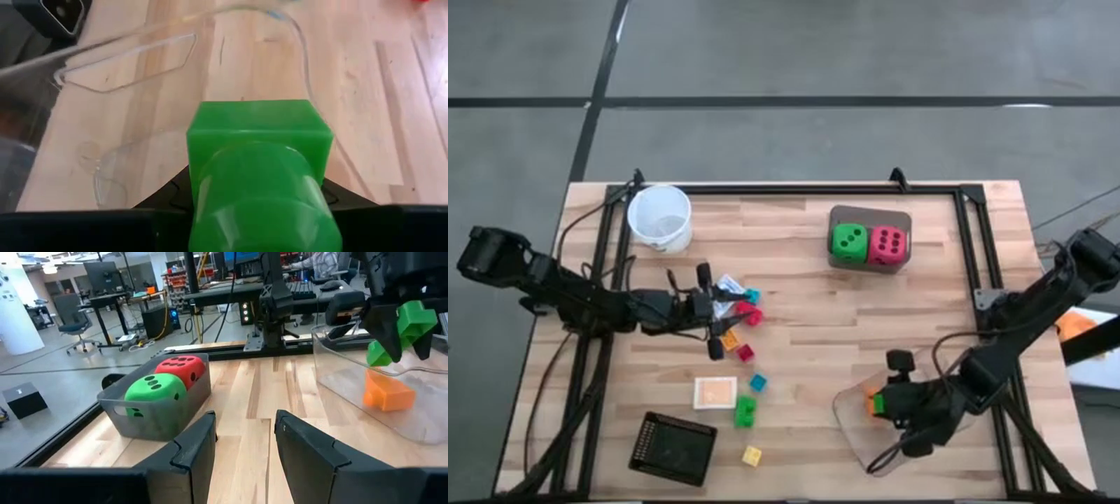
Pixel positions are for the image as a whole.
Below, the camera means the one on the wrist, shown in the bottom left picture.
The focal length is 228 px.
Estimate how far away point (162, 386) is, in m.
0.36
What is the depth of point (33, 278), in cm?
484.4
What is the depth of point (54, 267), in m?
4.79
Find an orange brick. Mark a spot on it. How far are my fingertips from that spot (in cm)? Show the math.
Where the fingertips would meet: pixel (247, 419), depth ~ 11.0 cm
Orange brick: pixel (388, 390), depth ~ 33.2 cm
Ahead = object depth - fingertip depth = 33.2 - 11.0 = 22.2 cm
Right of the fingertips ~ 23.1 cm
Down from the fingertips ~ -0.3 cm
Straight-line distance = sqrt(ahead**2 + right**2 + down**2) = sqrt(22.2**2 + 23.1**2 + (-0.3)**2) = 32.0 cm
